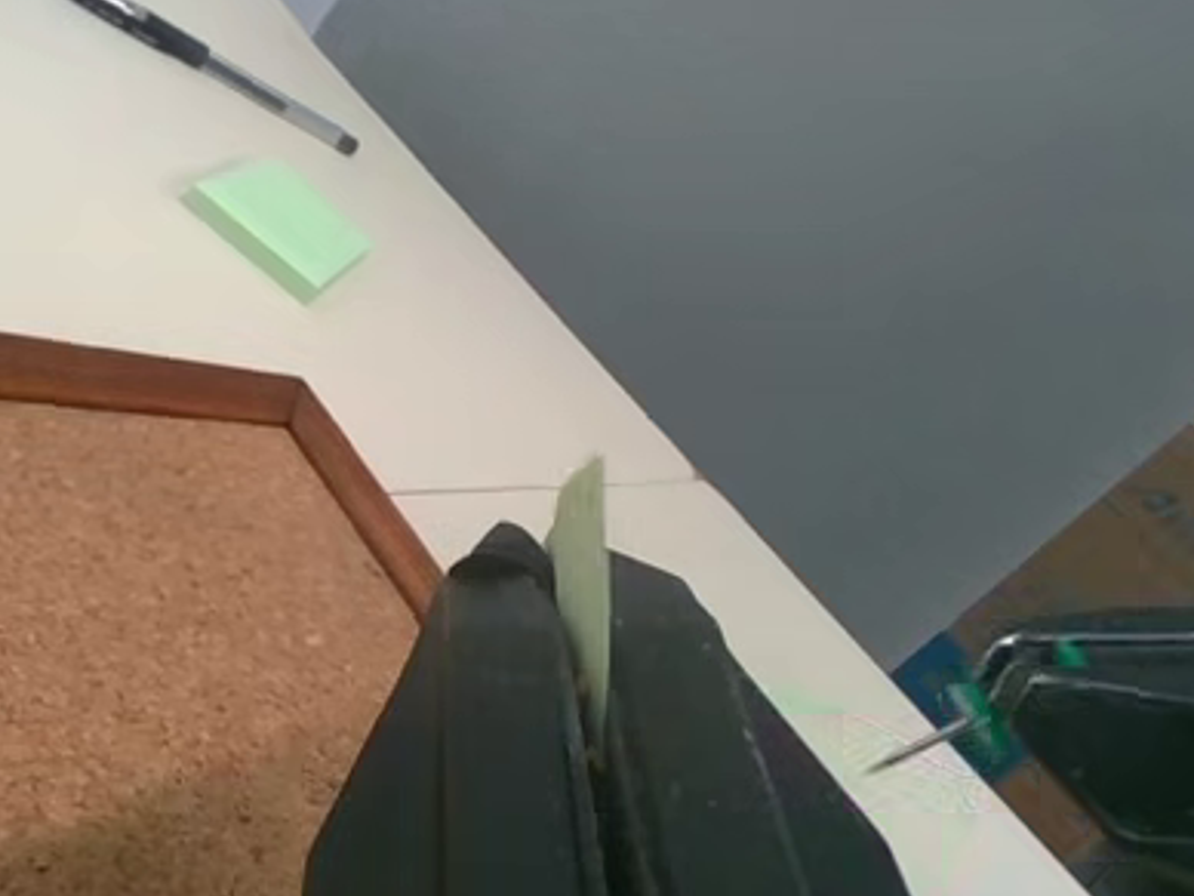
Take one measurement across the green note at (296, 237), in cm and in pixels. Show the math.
Real size ≈ 5.6 cm
Opposite edges: (222, 172), (340, 276)
Apparent size = √((340 - 222)² + (276 - 172)²) = 157 px
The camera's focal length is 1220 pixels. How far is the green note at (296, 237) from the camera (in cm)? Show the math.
Distance from the camera = focal length × real size / apparent size = 1220 × 5.6 / 157 = 43.5 cm
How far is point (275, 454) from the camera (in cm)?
29.2
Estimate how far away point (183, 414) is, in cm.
27.6
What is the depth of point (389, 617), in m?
0.271
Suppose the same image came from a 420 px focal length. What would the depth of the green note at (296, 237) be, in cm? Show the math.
Distance from the camera = focal length × real size / apparent size = 420 × 5.6 / 157 = 15.0 cm
